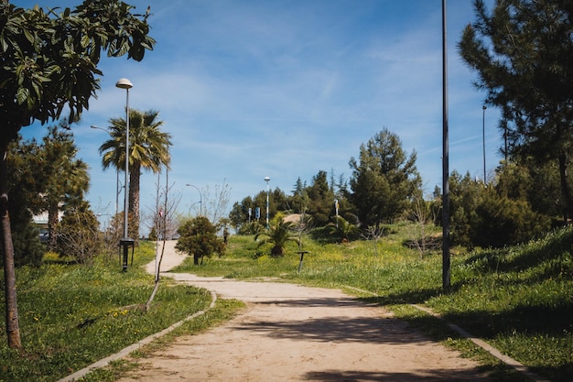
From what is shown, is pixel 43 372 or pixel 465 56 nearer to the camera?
pixel 43 372

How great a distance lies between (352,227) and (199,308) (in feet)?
93.6

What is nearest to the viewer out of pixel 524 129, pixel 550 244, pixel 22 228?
pixel 524 129

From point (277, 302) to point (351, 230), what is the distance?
2650cm

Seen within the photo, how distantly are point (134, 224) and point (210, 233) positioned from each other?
640 cm

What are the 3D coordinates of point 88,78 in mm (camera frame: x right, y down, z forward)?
(-2264, -1286, 5688)

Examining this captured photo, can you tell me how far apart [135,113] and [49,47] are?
3167 centimetres

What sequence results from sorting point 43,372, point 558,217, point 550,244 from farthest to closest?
point 558,217, point 550,244, point 43,372

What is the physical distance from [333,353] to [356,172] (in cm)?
3946

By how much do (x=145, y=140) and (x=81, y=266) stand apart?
1647cm

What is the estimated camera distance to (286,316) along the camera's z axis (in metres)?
10.6

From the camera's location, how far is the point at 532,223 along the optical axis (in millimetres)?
26609

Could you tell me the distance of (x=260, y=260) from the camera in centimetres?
3056

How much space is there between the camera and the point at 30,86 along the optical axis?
201 inches

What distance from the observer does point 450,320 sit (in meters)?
9.05

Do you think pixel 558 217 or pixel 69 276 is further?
pixel 558 217

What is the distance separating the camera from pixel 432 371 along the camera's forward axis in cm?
565

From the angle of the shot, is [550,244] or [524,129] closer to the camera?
[524,129]

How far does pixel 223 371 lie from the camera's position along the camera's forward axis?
5.69 metres

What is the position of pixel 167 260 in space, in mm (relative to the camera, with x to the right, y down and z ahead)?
(-8607, 5051, 36156)

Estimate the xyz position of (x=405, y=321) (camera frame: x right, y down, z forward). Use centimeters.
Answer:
(232, 254, 966)

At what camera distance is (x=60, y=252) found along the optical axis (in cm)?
2750

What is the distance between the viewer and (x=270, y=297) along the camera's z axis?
14375mm
